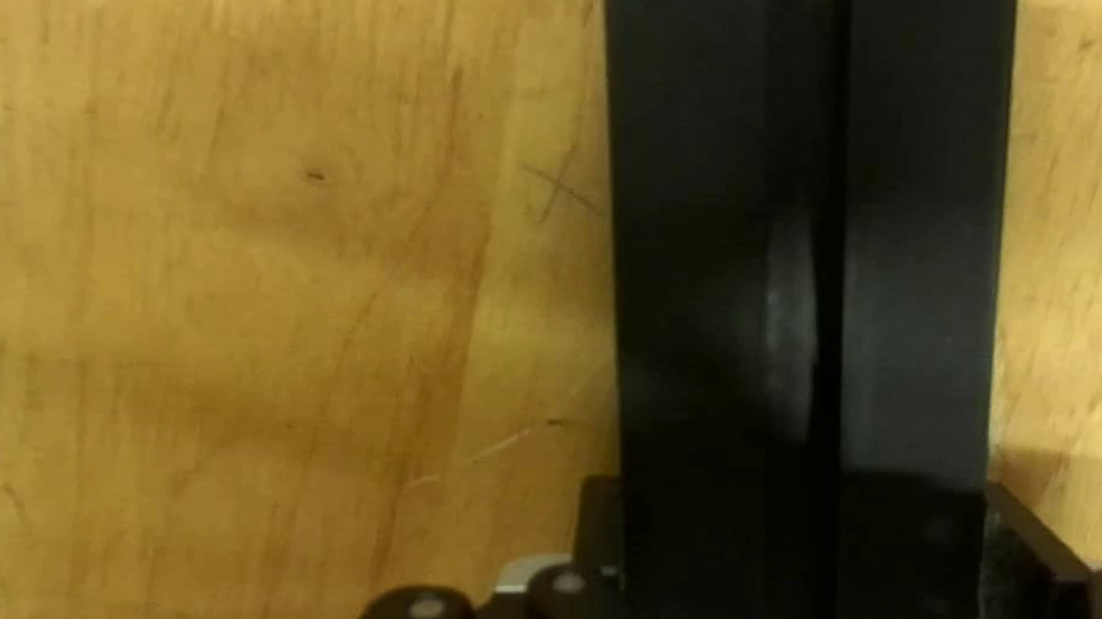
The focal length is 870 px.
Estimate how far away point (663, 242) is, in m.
0.137
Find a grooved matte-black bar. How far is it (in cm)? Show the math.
Location: (934, 19)
Edge pixels: (842, 339), (993, 343)
Size in the image = sqrt((993 - 842)^2 + (343 - 339)^2) = 151 px
Physical size ≈ 2.5 cm
Depth = focal length * physical size / size in the image = 870 * 2.5 / 151 = 14.4 cm
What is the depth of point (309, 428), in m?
0.167
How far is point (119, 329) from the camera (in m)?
0.163
